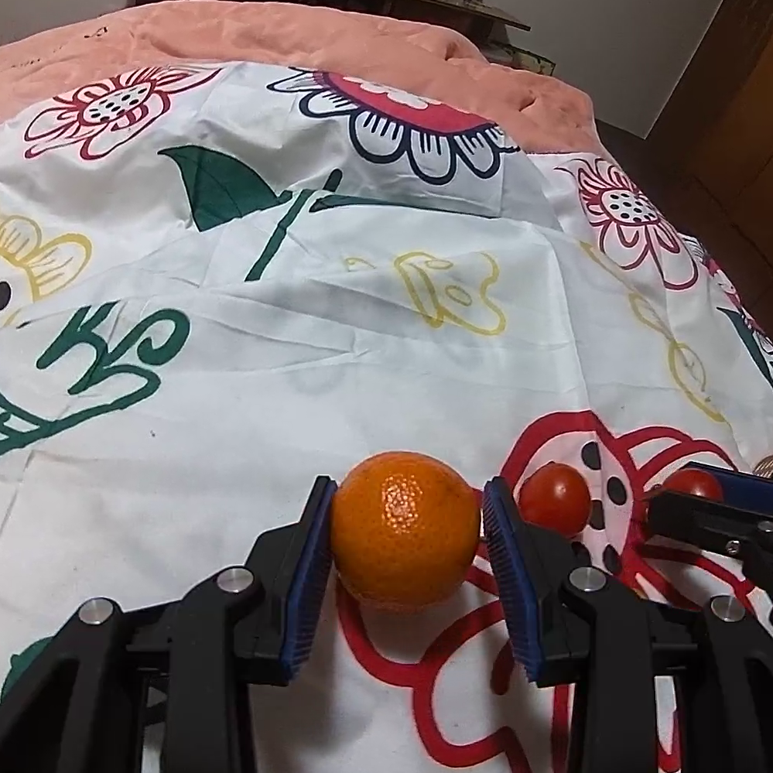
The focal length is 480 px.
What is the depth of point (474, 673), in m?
0.120
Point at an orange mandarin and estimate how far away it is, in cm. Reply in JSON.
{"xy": [405, 530], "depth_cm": 9.8}
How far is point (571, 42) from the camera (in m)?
2.270
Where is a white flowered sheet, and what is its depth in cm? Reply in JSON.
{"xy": [335, 344], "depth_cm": 18.8}
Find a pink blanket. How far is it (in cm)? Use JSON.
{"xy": [296, 31], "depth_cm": 63.1}
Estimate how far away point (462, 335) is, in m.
0.214
